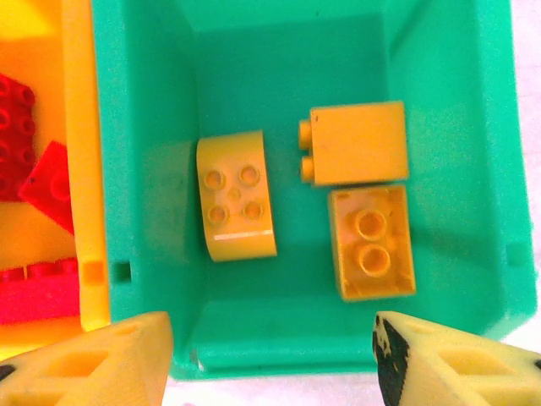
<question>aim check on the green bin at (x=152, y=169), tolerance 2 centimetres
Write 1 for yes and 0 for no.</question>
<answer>0</answer>
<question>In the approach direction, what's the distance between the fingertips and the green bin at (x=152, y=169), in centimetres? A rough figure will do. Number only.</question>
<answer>4</answer>
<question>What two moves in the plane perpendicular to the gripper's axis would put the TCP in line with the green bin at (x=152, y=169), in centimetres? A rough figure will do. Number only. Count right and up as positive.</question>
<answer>-4, 3</answer>
